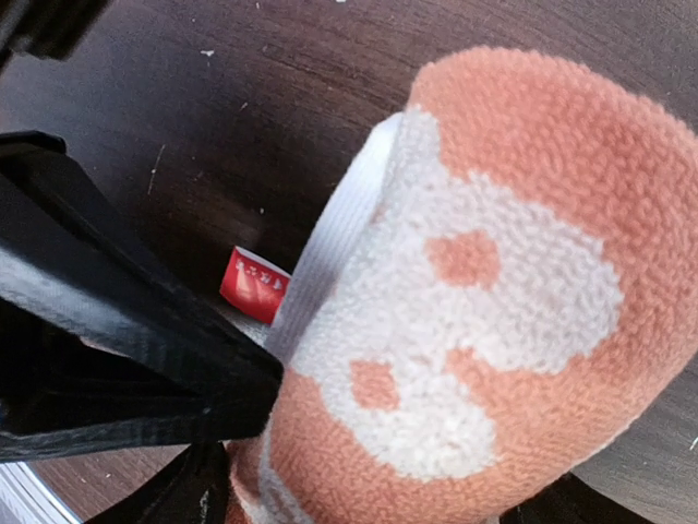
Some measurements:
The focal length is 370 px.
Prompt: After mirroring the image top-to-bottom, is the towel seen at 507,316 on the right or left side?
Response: right

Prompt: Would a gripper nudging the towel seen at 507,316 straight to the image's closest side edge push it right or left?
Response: right

